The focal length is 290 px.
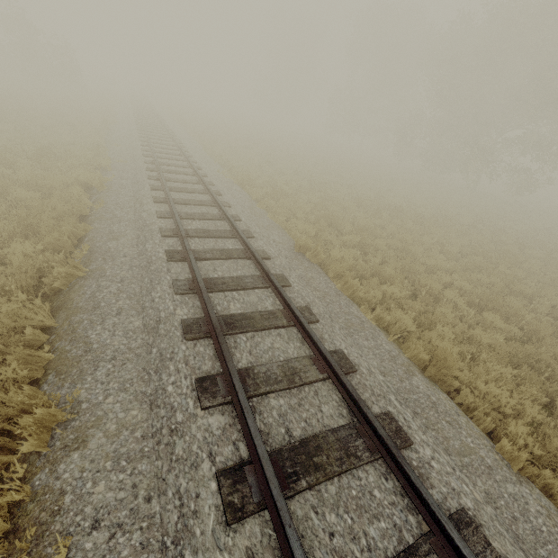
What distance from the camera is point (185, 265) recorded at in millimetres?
6303

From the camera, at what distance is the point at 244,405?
351cm

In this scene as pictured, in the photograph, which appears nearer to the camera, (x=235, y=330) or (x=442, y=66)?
(x=235, y=330)

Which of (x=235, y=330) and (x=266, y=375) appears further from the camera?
(x=235, y=330)

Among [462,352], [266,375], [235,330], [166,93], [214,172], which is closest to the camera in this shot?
[266,375]

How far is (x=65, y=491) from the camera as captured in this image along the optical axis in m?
2.78

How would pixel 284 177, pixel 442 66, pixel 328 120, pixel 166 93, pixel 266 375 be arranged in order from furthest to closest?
1. pixel 166 93
2. pixel 328 120
3. pixel 442 66
4. pixel 284 177
5. pixel 266 375

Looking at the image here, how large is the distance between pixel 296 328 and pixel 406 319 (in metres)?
3.15

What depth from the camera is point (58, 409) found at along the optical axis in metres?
3.33

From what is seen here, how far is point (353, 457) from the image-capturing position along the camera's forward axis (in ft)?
11.2

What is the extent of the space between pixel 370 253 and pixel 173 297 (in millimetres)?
7482

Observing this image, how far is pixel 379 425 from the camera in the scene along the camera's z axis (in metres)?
3.67

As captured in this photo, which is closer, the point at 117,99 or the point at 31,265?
the point at 31,265

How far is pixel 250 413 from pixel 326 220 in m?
9.45

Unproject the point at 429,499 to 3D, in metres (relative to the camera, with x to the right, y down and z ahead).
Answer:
(1.59, 2.33, 3.04)

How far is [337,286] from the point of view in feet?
23.8

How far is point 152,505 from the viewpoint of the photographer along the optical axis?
111 inches

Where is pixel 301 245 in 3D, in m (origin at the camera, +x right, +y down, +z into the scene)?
(0.67, -0.99, 8.44)

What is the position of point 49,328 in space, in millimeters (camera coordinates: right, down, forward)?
(-3846, 839, 4802)

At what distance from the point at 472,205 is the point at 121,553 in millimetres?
27349

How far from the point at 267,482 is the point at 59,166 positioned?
43.4 ft

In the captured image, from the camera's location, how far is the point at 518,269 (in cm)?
1125
